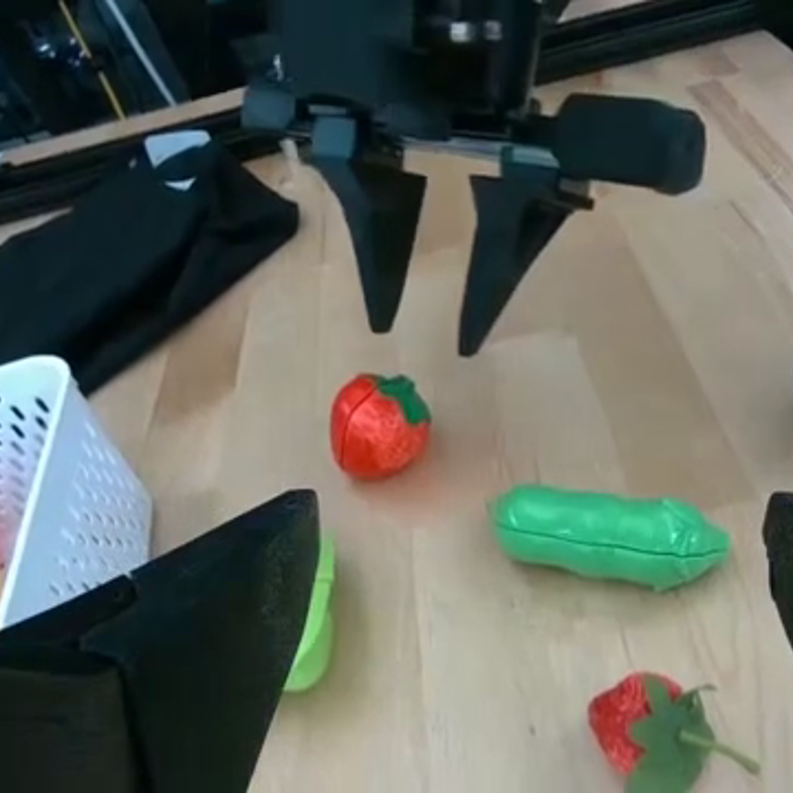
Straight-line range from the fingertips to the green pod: 154 mm.
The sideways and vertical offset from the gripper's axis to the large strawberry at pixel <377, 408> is 55 mm to the left and 51 mm down.
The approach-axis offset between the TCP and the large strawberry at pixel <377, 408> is 191 mm.
